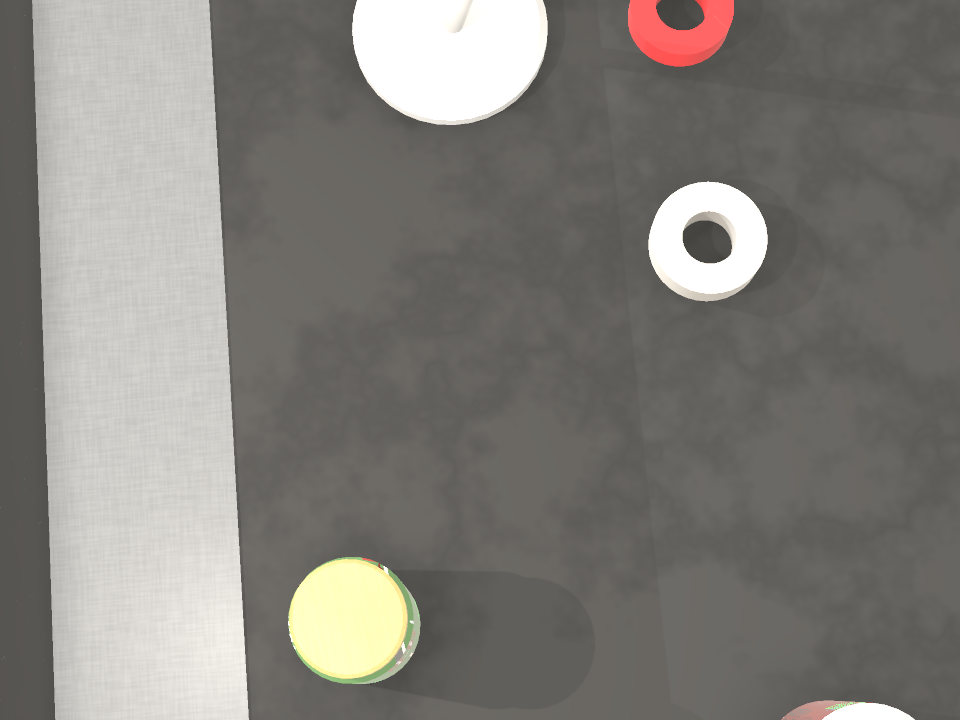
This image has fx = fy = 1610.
Relative to the camera, the jar near (353,621) sits at a depth of 32.0 in.
The point at (537,31) appears at a camera distance of 38.4 in.
The picture puts the point at (376,42) at a depth of 38.4 in.
